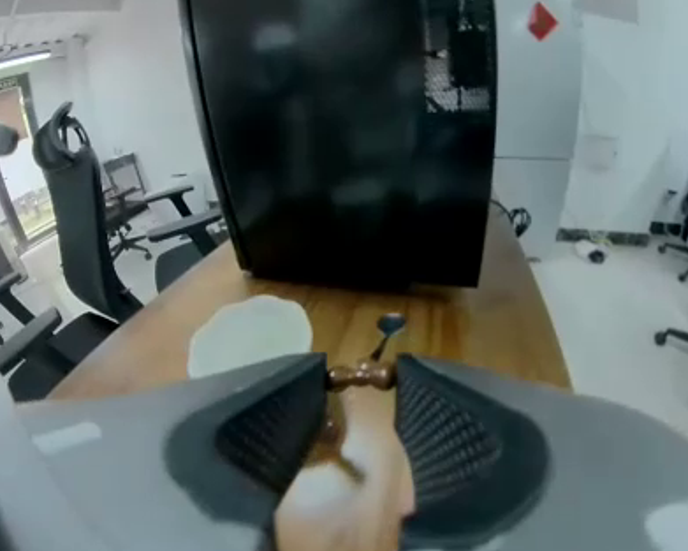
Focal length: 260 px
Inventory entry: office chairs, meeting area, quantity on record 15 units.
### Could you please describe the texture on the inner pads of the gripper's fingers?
The dark pads have a ridged, grid-like texture.

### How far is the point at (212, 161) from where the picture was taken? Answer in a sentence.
It's roughly 327 mm from the lens.

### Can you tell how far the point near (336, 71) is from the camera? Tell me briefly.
Maybe 215 mm.

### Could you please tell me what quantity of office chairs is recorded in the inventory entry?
The inventory entry records 15 units.

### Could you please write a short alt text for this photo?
A gripper holds a small brown object above a wooden table, facing a glossy black appliance in an office.

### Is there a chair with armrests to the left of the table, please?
Yes, there is.

